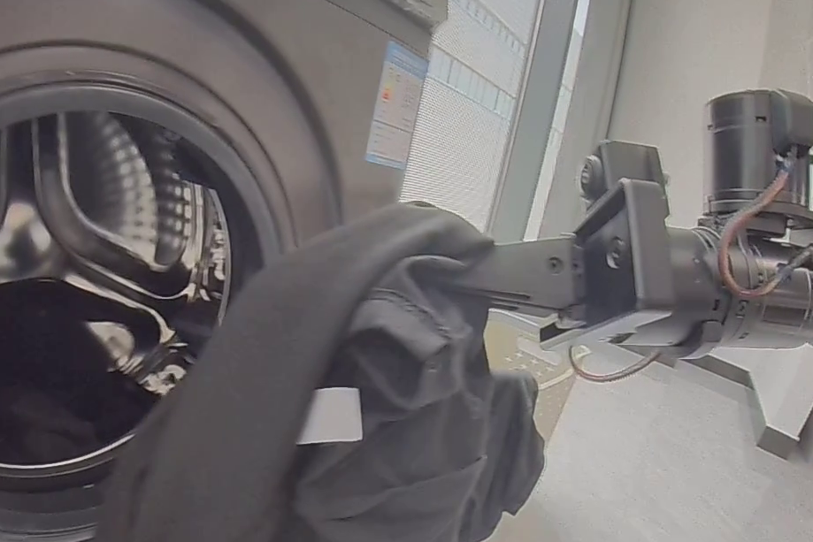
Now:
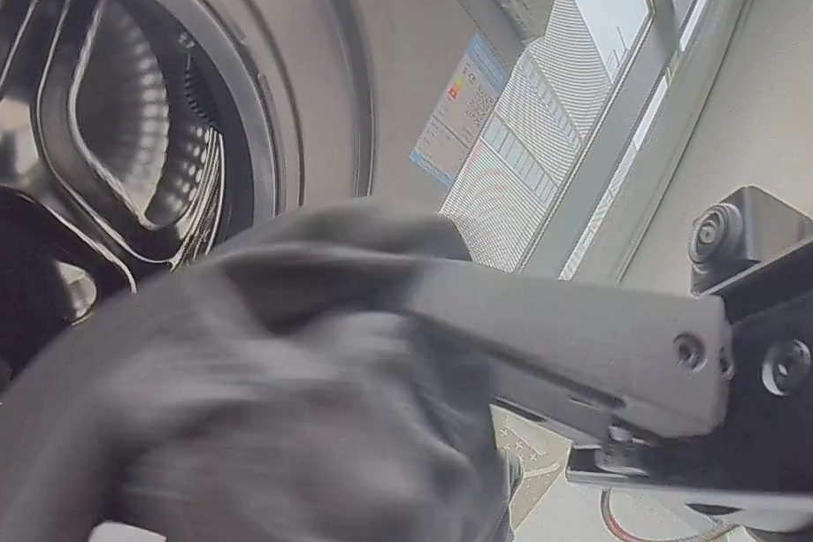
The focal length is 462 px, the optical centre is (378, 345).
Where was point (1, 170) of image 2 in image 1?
[24, 262]
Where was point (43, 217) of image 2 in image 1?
[69, 291]
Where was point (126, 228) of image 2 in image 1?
[140, 276]
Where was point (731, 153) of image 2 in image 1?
[670, 22]
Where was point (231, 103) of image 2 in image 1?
[219, 170]
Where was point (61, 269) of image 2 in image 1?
[95, 329]
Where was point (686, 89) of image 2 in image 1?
out of view
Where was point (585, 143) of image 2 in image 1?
[526, 58]
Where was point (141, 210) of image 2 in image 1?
[149, 257]
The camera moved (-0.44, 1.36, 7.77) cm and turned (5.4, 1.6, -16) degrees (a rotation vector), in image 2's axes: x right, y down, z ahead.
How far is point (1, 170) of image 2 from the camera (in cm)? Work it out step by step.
In image 1: (24, 262)
Lens distortion: too large to triangulate
Depth ~ 35.3 cm
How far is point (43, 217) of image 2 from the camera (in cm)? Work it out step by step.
In image 1: (69, 291)
Lens distortion: too large to triangulate
Depth ~ 41.1 cm
